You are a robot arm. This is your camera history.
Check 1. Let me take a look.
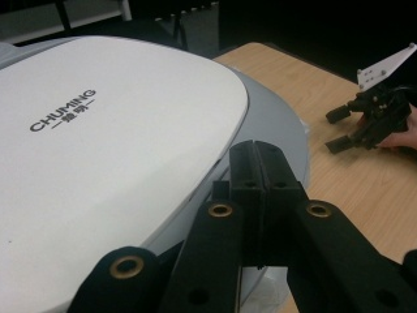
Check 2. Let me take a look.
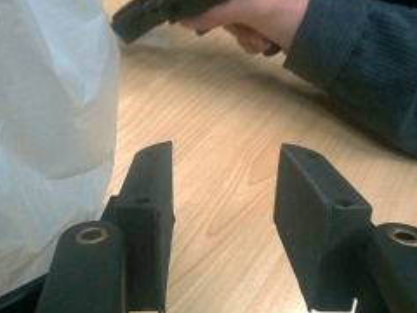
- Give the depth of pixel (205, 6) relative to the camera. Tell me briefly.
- Roughly 28.2 cm from the viewpoint.
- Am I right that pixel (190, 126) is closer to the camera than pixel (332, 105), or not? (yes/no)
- yes
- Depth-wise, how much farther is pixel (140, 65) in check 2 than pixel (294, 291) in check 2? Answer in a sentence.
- I'd say 11.6 cm.
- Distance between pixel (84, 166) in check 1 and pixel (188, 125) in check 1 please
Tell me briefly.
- About 4.6 cm, straight-line.
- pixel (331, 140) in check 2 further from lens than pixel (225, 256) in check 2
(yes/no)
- yes
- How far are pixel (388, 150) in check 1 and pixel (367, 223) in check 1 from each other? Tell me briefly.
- approx 17.0 cm
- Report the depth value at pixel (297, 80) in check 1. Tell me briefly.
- Somewhere near 62.9 cm.
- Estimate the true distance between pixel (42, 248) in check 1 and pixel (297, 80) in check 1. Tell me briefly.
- Close to 63.2 cm.
